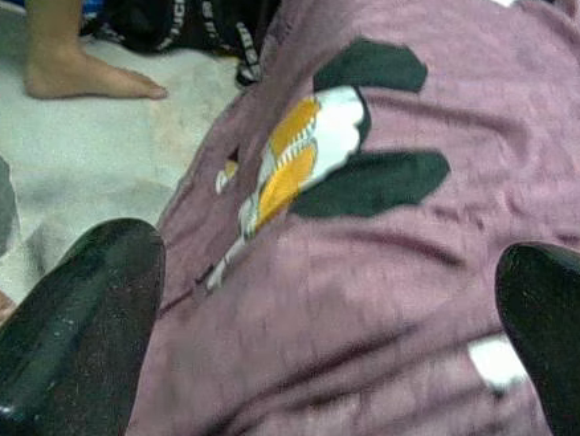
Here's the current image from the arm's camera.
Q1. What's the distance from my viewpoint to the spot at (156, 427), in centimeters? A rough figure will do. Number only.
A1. 25

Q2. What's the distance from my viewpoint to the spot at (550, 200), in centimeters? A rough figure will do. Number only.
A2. 32

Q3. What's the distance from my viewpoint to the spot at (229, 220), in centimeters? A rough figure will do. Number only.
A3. 77

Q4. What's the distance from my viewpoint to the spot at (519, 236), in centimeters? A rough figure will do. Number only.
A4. 27

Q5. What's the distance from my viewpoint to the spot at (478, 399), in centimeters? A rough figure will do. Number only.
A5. 18

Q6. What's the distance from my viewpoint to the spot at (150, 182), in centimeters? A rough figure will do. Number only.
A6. 88

